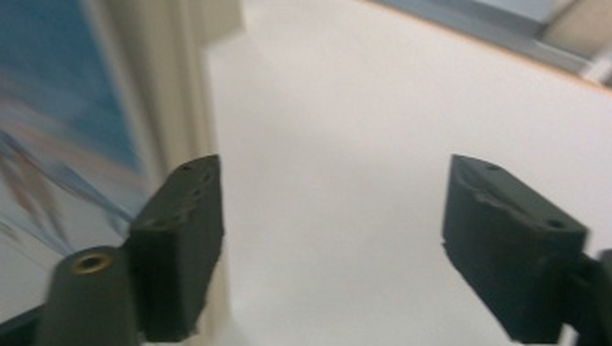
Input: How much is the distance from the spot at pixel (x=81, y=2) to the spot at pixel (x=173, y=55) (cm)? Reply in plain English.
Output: I get 2.6 centimeters.
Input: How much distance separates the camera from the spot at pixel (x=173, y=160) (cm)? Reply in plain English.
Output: I'd say 13.1 centimeters.
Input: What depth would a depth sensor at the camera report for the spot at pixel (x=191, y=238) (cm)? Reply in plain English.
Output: About 7.4 centimeters.
